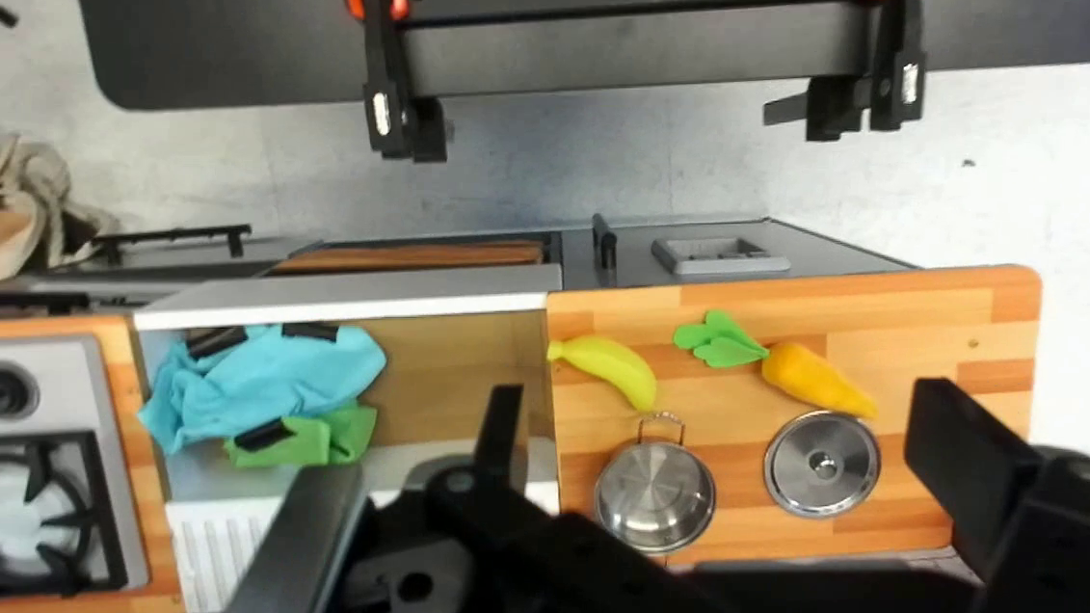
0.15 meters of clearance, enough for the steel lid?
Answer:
yes
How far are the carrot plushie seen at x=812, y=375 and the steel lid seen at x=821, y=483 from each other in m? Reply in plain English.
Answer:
Taking depth into account, the carrot plushie and the steel lid are 0.109 meters apart.
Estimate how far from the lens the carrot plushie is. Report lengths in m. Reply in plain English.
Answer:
Relative to the camera, the carrot plushie sits at a depth of 0.549 meters.
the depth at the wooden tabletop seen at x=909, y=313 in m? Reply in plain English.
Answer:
The camera is separated from the wooden tabletop by 0.567 meters.
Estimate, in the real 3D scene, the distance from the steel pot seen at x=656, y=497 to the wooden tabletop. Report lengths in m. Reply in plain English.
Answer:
As the crow flies, the steel pot to the wooden tabletop is 0.254 meters.
